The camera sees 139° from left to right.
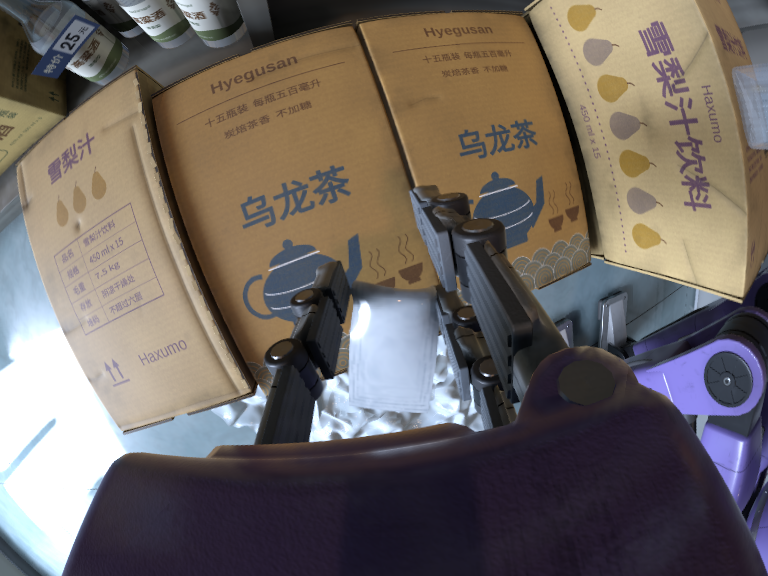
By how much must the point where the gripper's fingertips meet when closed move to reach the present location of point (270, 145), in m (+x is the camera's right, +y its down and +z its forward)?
(-0.098, -0.121, 0.093)

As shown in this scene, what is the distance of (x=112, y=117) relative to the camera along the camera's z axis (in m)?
0.19

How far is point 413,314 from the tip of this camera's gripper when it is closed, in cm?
2.0

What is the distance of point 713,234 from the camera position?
174 mm

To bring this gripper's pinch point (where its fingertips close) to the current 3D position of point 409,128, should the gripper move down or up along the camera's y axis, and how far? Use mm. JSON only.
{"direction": "up", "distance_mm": 143}

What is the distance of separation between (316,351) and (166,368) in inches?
9.72

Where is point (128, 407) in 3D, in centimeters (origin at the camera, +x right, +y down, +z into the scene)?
(-28.3, 13.2, 25.3)

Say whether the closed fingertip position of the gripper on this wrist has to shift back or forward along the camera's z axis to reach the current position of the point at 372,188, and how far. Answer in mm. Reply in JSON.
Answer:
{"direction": "forward", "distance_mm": 120}

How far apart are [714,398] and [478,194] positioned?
13.90 inches

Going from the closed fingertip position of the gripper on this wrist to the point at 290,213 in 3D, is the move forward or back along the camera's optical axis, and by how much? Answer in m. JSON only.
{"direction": "forward", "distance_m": 0.111}

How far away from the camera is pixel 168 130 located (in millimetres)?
214

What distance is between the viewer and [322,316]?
0.388 ft

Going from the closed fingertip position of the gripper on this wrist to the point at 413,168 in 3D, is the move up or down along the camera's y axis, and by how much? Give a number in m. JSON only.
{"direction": "up", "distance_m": 0.106}

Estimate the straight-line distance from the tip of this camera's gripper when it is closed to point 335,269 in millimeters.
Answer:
26

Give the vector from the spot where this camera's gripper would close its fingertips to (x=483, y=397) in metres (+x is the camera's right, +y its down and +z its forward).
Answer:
(0.033, 0.038, -0.047)

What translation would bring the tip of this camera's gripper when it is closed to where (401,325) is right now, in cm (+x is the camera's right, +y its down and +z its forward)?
(0.8, 1.9, 0.7)

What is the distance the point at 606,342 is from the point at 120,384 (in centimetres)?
90.7

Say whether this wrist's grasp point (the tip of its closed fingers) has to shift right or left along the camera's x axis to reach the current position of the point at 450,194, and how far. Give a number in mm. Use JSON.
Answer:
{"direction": "right", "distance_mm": 24}

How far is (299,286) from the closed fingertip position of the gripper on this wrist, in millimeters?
149

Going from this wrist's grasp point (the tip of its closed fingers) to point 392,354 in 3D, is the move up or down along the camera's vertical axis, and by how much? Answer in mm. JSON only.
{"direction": "down", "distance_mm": 35}
